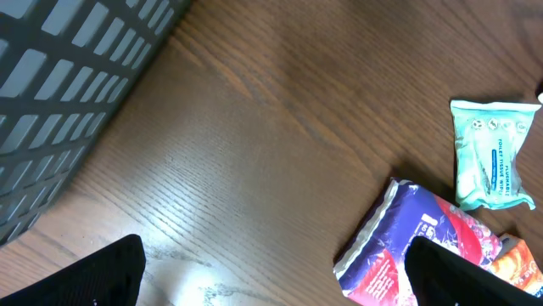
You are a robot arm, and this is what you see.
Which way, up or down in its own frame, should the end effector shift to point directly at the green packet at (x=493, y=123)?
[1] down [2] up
1
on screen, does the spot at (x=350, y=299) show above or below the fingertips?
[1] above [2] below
2
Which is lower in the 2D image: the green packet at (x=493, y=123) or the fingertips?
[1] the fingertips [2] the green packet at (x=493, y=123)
1
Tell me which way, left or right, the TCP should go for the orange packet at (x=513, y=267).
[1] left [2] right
2
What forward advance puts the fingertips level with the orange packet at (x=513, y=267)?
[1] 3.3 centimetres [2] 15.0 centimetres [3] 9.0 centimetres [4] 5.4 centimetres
2
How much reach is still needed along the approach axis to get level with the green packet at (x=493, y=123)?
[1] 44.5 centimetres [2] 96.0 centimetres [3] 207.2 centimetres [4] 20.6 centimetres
4
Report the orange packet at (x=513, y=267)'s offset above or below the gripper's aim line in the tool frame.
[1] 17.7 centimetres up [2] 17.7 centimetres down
2
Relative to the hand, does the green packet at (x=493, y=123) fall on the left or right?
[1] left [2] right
2
